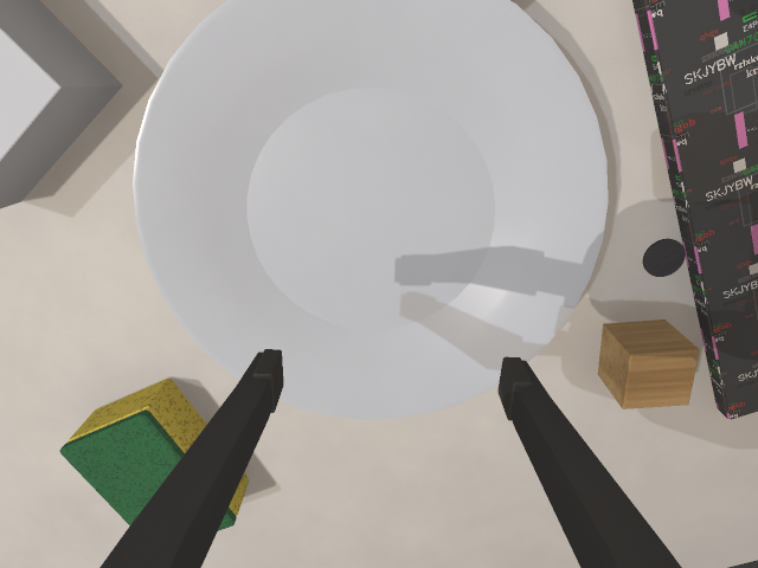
What is the separation between the fingertips and the spot at <281, 230>? Report lengths in millimetres. No need to be exact. Return JSON.
Answer:
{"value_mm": 107}
What is the separation between the fingertips and the plate at <371, 195>? Report lengths in millimetres. No need to be exact. Return JSON.
Answer:
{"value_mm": 98}
What is the separation between the fingertips and the block at <647, 363>? Report lengths in millimetres. No need to be exact. Return JSON.
Answer:
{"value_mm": 144}
What is the separation between the fingertips and the coin at <663, 257>? Report lengths in millimetres. No need to be exact. Return JSON.
Answer:
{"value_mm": 168}
